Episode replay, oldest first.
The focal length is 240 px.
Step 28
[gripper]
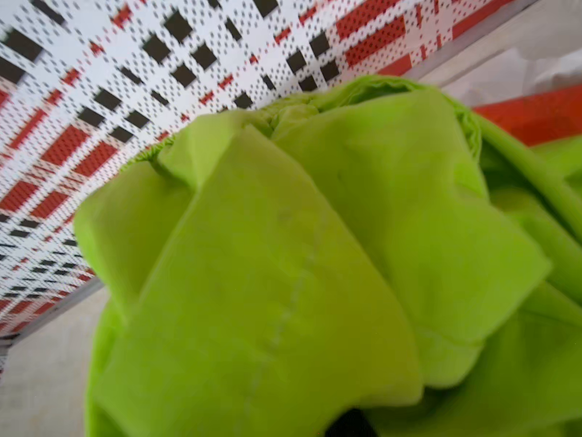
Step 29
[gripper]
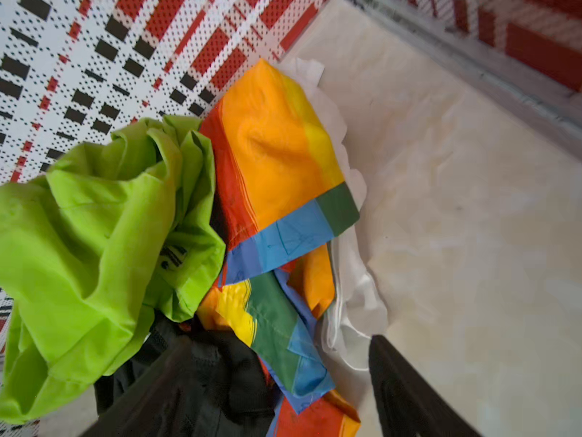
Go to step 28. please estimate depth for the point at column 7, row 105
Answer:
22.9 cm
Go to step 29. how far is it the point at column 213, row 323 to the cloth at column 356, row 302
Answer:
13.3 cm
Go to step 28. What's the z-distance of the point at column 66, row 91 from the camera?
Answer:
23.7 cm
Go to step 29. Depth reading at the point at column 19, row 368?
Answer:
14.7 cm
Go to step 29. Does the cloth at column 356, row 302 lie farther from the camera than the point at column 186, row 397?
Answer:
yes
